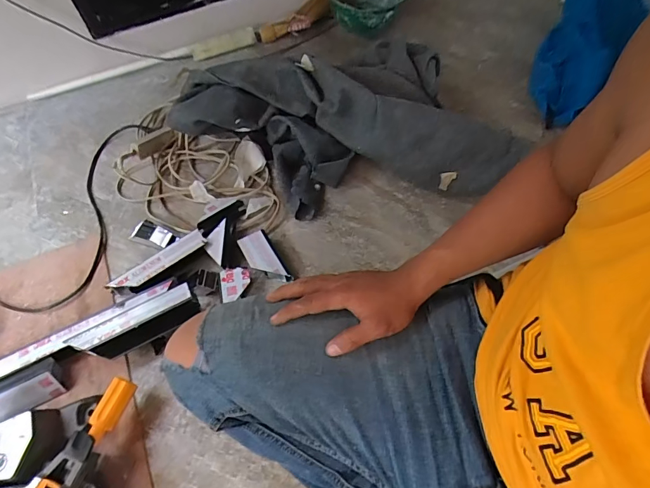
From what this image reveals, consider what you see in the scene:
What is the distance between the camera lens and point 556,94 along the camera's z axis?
96.6 centimetres

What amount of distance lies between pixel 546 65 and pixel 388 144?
0.53 m

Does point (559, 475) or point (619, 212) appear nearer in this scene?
point (619, 212)

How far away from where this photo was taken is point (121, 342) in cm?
69.3

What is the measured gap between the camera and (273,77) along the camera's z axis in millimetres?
825

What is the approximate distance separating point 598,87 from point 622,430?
37.35 inches

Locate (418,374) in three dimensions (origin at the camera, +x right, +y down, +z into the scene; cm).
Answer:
(10.5, 14.7, 44.1)

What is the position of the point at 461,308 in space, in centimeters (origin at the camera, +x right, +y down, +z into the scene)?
(16.4, 7.8, 46.9)

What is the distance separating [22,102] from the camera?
1039mm

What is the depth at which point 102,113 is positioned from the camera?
1061mm

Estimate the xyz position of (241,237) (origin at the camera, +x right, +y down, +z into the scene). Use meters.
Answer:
(-0.177, -0.014, 0.825)

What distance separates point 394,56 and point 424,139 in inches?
9.79

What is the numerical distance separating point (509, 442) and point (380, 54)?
2.847ft

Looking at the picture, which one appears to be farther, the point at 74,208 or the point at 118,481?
the point at 74,208

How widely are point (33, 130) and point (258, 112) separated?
0.65m

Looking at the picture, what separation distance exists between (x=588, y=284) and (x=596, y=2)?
3.280 feet

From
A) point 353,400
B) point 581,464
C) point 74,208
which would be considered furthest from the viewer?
point 74,208

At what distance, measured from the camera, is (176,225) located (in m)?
0.85

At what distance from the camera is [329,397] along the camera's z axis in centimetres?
44.3

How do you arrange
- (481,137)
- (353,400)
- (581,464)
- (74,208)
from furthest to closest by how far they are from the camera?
(74,208) > (481,137) > (353,400) > (581,464)

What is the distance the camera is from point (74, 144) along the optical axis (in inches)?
39.76

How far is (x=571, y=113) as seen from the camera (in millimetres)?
957

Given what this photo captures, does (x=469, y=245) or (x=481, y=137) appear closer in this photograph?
(x=469, y=245)
